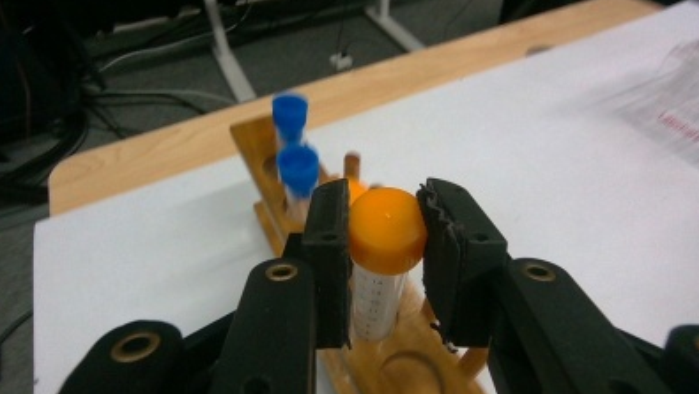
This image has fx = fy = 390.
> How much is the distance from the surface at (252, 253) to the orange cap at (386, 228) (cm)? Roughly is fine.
19
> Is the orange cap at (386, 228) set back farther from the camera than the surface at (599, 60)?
no
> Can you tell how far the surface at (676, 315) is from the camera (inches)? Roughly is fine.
9
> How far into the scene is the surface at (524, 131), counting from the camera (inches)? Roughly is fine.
14
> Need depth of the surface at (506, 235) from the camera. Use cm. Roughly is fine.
27
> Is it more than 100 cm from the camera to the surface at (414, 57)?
no
